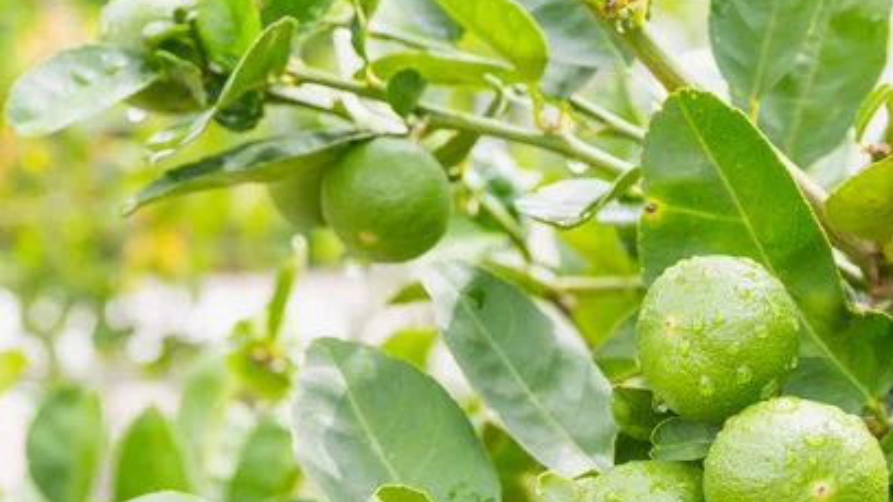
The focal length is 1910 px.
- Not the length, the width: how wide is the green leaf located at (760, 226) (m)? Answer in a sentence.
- The estimated width of the green leaf located at (760, 226) is 0.044m.
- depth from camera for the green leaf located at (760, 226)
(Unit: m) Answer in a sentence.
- The green leaf located at (760, 226) has a depth from the camera of 0.486m.
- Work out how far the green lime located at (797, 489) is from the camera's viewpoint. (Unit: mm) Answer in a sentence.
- The camera is separated from the green lime located at (797, 489) by 445mm.
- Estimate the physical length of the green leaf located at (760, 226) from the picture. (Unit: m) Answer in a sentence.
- From one end to the other, the green leaf located at (760, 226) is roughly 0.091m.
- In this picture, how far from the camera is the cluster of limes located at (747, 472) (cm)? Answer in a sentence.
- The range from the camera to the cluster of limes located at (747, 472) is 44.6cm.
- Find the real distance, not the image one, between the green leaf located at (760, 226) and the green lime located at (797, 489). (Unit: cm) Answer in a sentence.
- As the crow flies, the green leaf located at (760, 226) to the green lime located at (797, 489) is 7.7cm.
